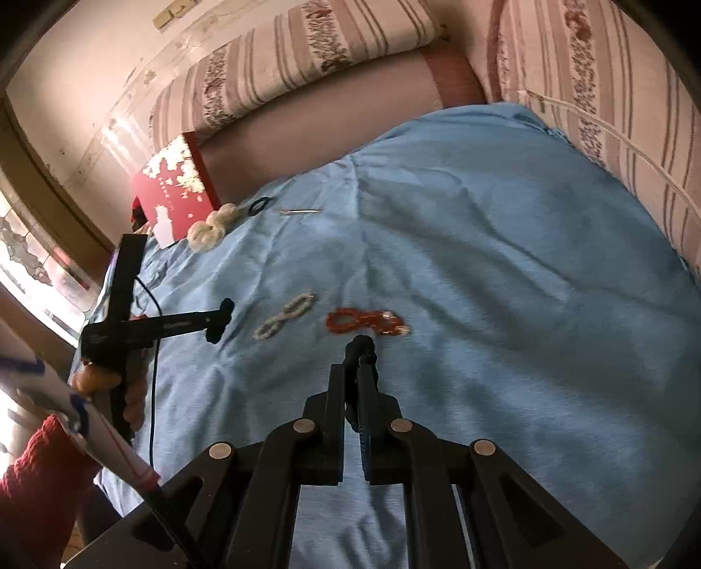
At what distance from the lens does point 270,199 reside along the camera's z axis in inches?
18.14

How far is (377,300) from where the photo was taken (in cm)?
23.6

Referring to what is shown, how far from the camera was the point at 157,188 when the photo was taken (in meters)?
0.500

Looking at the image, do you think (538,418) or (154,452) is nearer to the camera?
(538,418)

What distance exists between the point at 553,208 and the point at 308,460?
0.962ft

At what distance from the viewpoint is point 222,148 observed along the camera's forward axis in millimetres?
515

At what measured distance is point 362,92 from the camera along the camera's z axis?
41.6 cm

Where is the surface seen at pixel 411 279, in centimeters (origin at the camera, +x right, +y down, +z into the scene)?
(5.7, -2.0, 23.1)

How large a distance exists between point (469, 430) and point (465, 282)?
115mm

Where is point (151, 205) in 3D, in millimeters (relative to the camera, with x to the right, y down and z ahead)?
(-500, -249, 526)

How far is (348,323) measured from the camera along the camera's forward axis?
237mm

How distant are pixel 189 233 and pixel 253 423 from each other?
0.420 metres

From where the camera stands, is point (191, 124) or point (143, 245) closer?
point (143, 245)

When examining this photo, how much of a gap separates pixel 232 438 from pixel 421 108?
1.999 ft

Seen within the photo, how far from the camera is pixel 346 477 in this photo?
0.155 m

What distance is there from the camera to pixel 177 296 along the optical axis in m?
0.398
